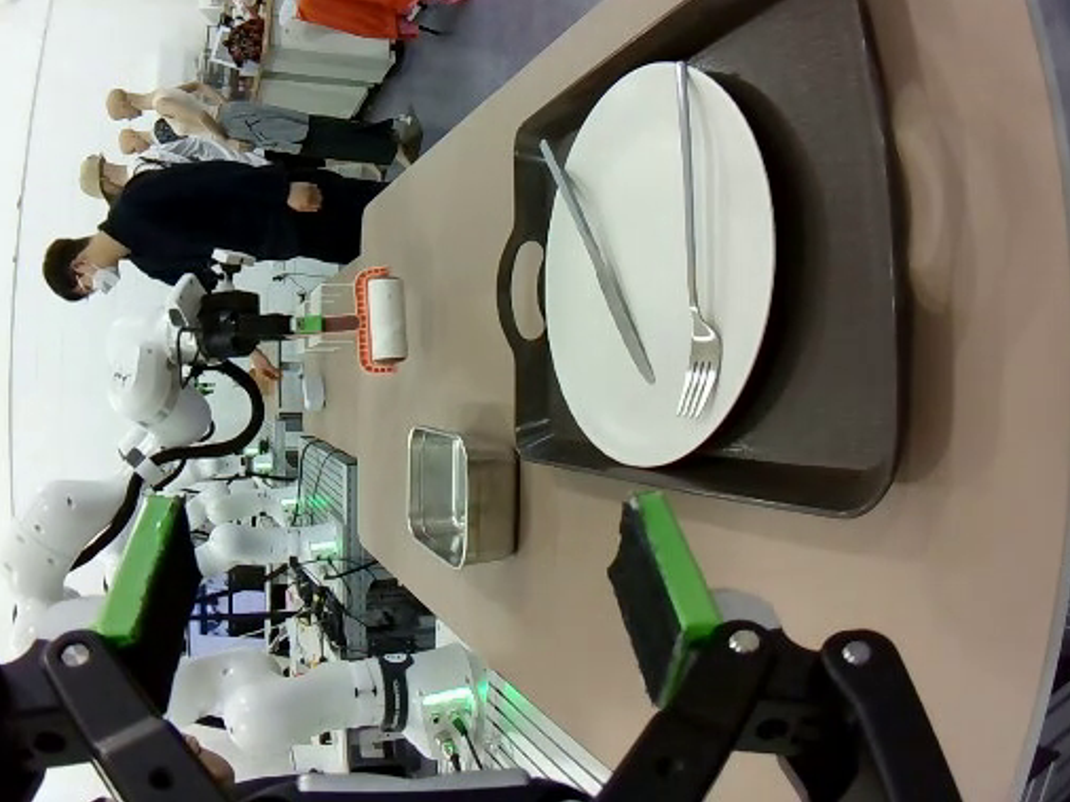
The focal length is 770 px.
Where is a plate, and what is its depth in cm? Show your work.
Location: (622, 163)
Edge pixels: (645, 467), (674, 63)
Size in the image = sqrt((674 - 645)**2 + (467 - 63)**2) = 405 px
Physical size ~ 25.6 cm
Depth = focal length * physical size / size in the image = 770 * 25.6 / 405 = 48.7 cm
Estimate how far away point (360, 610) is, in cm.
221.7
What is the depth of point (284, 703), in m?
1.01
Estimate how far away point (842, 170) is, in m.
0.34
